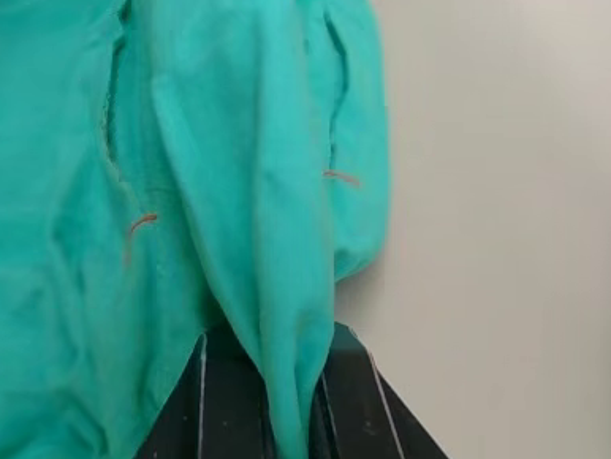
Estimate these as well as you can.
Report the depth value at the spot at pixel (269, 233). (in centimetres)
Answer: Close to 7.6 centimetres.
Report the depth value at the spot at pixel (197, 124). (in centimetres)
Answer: Close to 9.9 centimetres.
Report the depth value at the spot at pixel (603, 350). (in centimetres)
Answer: Close to 13.5 centimetres.
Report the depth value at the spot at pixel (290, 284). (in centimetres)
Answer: Close to 7.3 centimetres.
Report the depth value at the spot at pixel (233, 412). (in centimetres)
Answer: Close to 6.4 centimetres.
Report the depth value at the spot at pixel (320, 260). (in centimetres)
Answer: Close to 7.7 centimetres.
